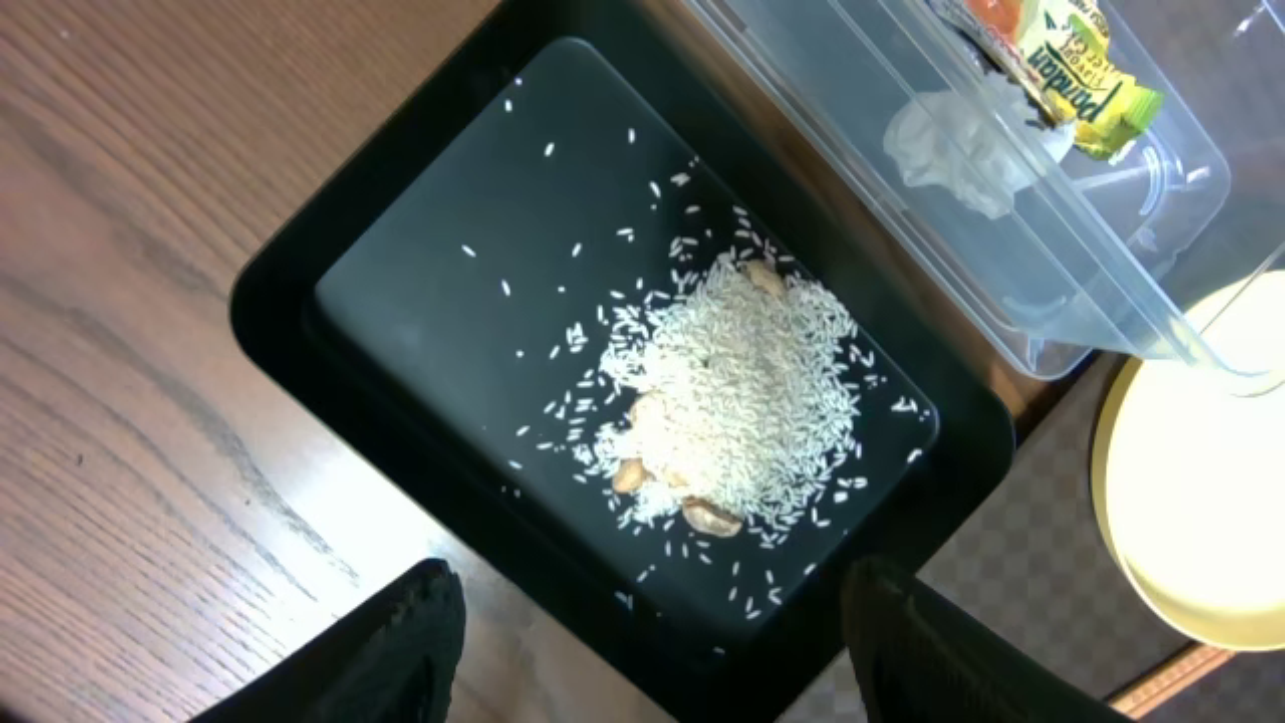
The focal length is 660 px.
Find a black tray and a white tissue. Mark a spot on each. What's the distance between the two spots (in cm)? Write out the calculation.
Black tray: at (376, 322), depth ≈ 27.1 cm
White tissue: at (944, 141), depth ≈ 23.5 cm
Gap in the image plane ≈ 22.9 cm
Depth gap = 27.1 - 23.5 = 3.6 cm
Straight-line distance = sqrt(gap in the image plane^2 + depth gap^2) = sqrt(22.9^2 + 3.6^2) = 23.2 cm
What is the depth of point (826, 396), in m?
0.299
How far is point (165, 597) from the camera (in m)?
0.274
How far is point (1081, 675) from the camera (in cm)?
32.9
